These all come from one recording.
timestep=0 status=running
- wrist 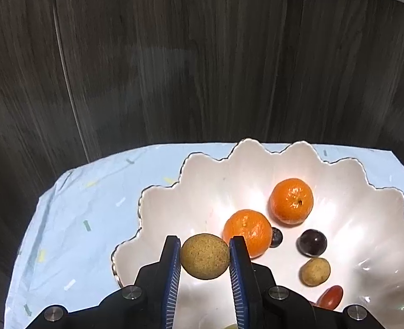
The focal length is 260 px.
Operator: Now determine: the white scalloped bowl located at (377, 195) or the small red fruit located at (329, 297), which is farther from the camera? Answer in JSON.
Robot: {"answer": "white scalloped bowl"}
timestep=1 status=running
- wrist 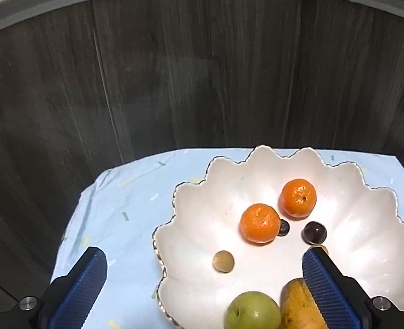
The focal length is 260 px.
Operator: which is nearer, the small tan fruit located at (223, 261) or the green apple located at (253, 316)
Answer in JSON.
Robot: {"answer": "green apple"}
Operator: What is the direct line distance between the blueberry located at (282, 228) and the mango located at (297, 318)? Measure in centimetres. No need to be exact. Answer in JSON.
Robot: {"answer_cm": 12}
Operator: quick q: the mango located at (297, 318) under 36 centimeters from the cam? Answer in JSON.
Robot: {"answer": true}
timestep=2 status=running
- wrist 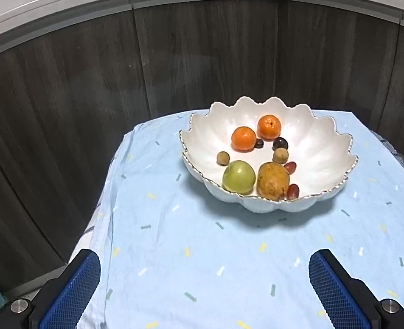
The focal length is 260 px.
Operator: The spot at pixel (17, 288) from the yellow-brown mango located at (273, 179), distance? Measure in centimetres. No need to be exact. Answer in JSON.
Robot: {"answer_cm": 86}
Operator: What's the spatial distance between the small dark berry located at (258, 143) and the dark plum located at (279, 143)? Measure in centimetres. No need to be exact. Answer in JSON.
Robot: {"answer_cm": 4}
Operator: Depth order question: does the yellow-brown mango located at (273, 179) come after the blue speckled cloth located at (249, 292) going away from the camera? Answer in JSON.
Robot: {"answer": true}
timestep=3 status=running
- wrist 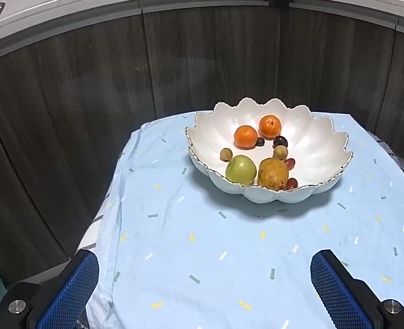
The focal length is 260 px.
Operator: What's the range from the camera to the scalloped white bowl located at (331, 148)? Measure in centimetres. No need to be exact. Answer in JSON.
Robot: {"answer_cm": 44}
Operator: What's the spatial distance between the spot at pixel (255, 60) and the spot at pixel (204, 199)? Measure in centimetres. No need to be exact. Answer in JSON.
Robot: {"answer_cm": 55}
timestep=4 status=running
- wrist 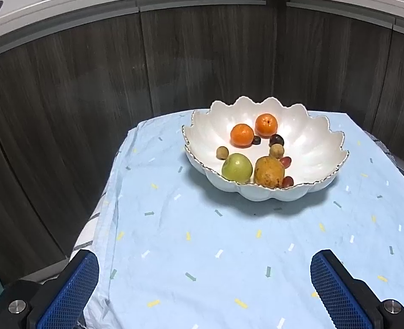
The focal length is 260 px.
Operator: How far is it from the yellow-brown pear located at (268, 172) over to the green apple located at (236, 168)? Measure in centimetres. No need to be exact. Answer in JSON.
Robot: {"answer_cm": 5}
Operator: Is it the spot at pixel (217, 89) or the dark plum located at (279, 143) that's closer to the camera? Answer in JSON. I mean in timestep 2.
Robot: {"answer": "dark plum located at (279, 143)"}
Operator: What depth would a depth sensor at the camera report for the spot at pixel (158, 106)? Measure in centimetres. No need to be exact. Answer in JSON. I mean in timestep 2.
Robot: {"answer_cm": 65}
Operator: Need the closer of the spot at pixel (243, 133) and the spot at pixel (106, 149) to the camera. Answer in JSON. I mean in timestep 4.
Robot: {"answer": "spot at pixel (243, 133)"}
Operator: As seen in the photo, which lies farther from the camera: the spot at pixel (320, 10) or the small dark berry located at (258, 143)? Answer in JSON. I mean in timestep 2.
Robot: {"answer": "spot at pixel (320, 10)"}
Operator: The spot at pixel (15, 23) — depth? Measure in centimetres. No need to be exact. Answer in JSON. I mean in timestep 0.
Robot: {"answer_cm": 22}
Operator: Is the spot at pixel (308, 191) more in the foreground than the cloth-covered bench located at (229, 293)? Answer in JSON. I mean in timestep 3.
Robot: {"answer": false}
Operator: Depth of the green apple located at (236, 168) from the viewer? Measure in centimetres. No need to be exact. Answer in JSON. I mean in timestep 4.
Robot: {"answer_cm": 39}
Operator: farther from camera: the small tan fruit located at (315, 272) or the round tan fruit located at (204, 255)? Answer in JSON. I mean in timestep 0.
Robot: {"answer": "small tan fruit"}
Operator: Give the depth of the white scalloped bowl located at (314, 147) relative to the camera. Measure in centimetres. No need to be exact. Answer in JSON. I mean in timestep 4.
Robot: {"answer_cm": 47}
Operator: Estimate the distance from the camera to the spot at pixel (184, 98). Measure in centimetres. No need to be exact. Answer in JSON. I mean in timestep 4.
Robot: {"answer_cm": 70}
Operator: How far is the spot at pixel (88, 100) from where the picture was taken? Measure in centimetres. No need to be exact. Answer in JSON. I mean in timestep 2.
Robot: {"answer_cm": 54}
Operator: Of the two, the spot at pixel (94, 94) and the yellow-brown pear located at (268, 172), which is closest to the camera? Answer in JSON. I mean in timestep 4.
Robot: {"answer": "yellow-brown pear located at (268, 172)"}
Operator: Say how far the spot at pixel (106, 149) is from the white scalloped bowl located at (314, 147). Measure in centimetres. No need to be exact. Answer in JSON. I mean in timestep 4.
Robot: {"answer_cm": 50}
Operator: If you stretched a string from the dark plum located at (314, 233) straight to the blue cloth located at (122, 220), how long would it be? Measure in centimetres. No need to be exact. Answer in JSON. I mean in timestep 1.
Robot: {"answer_cm": 24}
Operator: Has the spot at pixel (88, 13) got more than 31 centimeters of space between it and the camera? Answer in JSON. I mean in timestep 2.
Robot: {"answer": true}
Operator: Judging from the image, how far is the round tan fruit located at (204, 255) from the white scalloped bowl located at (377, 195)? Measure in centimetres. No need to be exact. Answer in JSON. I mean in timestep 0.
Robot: {"answer_cm": 23}
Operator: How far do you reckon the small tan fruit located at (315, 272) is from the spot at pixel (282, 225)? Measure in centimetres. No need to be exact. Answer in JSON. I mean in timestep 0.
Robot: {"answer_cm": 7}
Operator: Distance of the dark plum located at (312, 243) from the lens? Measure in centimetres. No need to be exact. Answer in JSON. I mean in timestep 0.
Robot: {"answer_cm": 22}
